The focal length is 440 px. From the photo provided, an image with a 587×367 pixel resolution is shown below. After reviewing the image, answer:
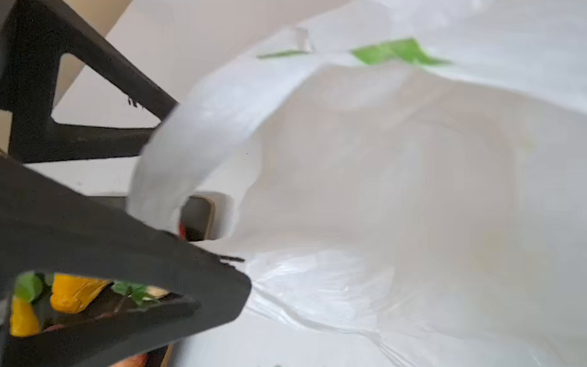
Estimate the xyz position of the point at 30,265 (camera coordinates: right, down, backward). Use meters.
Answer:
(-0.052, 0.015, -0.085)

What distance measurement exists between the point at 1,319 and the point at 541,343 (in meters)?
0.26

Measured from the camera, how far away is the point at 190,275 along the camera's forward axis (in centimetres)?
11.3

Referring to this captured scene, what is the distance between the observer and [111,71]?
0.584 ft

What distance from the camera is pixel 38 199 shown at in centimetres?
8.6

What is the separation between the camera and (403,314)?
28.1 centimetres

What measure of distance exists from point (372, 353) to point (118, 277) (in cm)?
21.6

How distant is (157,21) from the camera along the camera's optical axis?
2.110ft

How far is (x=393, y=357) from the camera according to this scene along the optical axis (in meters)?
0.27

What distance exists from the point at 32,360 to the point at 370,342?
21.7 cm

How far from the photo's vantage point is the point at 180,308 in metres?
0.12

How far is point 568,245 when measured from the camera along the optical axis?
0.26 metres

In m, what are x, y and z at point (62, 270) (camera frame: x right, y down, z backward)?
(-0.048, 0.017, -0.089)

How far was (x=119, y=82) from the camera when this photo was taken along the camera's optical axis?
181mm

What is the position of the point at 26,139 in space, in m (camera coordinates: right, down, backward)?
(-0.111, -0.017, -0.183)

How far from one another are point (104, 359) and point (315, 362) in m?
0.20
